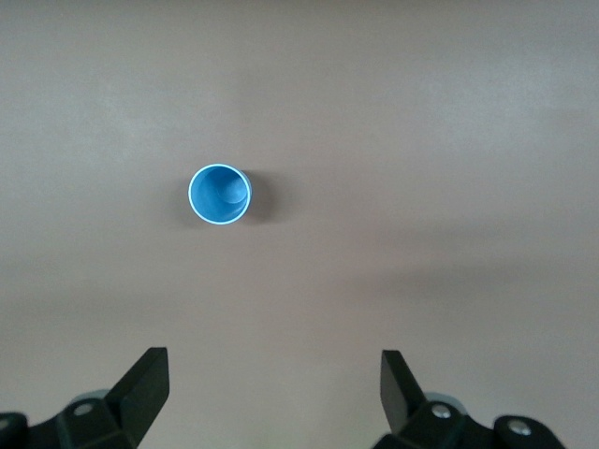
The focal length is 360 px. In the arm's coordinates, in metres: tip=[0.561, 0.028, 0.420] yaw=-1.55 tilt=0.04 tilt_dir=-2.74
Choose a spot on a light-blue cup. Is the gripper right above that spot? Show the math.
Light-blue cup: pixel (219, 187)
Going straight down, the gripper lands at: (288, 223)
Error right in the picture: about -0.106 m
Error up in the picture: about 0.059 m
Picture right, in the arm's axes = (cos(yaw), sin(yaw)) = (cos(-1.55), sin(-1.55)) = (0.021, -1.000)
Picture up, in the arm's axes = (-sin(yaw), cos(yaw)) = (1.000, 0.021)
Move = error right * picture right + error up * picture up = -0.106 * (0.021, -1.000) + 0.059 * (1.000, 0.021) = (0.057, 0.107) m
Goal = tip + move = (0.561, 0.028) + (0.057, 0.107) = (0.618, 0.135) m
Distance to move = sqrt(0.057^2 + 0.107^2) = 0.121 m
Lined up (within 0.02 m)? 0.121 >= 0.02, so no
